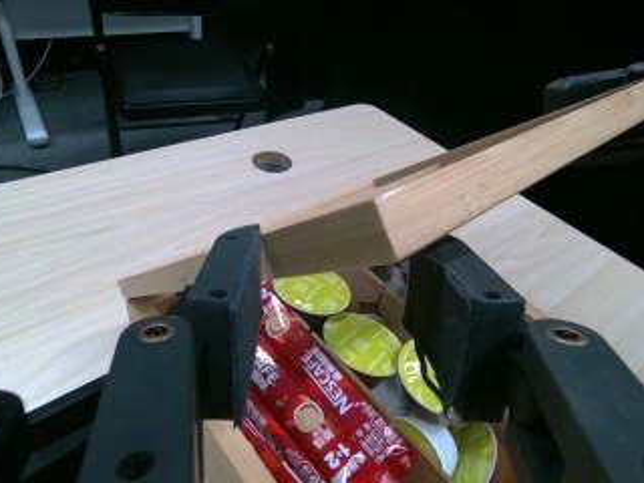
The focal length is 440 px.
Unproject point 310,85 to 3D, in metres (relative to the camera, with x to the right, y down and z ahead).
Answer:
(-0.046, -0.621, 1.739)

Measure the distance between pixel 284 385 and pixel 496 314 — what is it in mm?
175

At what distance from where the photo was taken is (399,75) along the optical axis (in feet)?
4.59

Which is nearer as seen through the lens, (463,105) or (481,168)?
(481,168)

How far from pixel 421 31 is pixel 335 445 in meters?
1.31

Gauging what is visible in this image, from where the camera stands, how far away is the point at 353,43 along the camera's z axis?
57.66 inches

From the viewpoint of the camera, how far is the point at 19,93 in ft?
5.63

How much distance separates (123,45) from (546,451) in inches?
59.26

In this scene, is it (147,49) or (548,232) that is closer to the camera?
(548,232)

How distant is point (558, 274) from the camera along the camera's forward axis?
465 millimetres

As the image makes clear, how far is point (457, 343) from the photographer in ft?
0.26

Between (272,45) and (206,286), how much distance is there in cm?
129.1

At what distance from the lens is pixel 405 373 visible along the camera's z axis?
0.823 feet

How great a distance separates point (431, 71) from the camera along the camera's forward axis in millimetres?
1284

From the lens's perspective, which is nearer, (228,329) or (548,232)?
(228,329)

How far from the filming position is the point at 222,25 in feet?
6.03

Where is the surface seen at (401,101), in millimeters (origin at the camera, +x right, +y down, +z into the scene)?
(254, -451, 1420)

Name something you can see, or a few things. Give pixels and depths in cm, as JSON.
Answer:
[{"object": "lid", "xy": [526, 141], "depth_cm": 10.3}]
